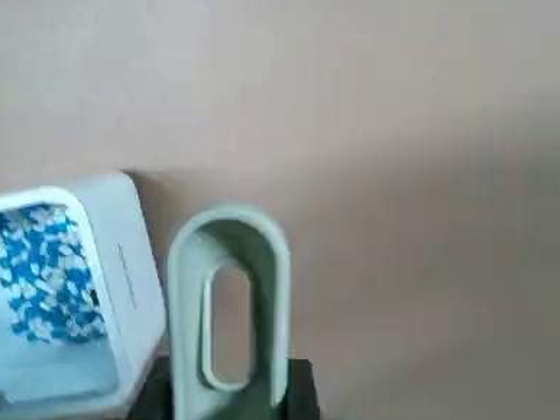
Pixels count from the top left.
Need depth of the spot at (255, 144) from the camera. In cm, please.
44.6 cm

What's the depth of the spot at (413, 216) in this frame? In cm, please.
45.2 cm

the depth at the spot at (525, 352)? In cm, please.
47.0 cm

